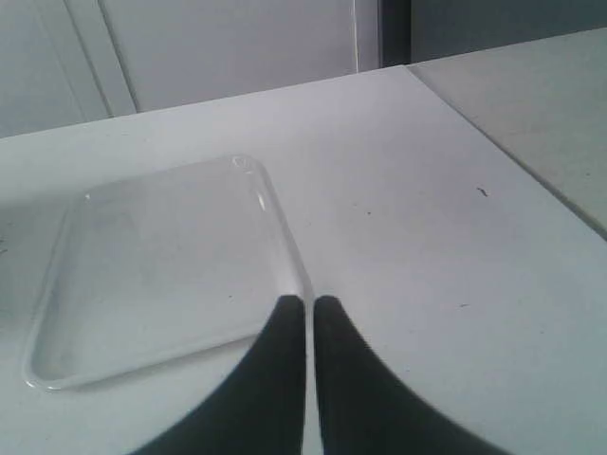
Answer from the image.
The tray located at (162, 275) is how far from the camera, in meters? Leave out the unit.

0.365

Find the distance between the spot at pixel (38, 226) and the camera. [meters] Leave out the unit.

0.452

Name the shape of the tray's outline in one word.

Rectangular

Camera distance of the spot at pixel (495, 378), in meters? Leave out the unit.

0.259

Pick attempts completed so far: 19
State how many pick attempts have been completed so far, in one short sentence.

19 pick attempts have been completed so far.

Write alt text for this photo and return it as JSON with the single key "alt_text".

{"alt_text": "A shallow white tray on a pale tabletop, with a dark gripper in the foreground."}

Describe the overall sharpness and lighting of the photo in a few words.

Slightly soft, with even, muted lighting.

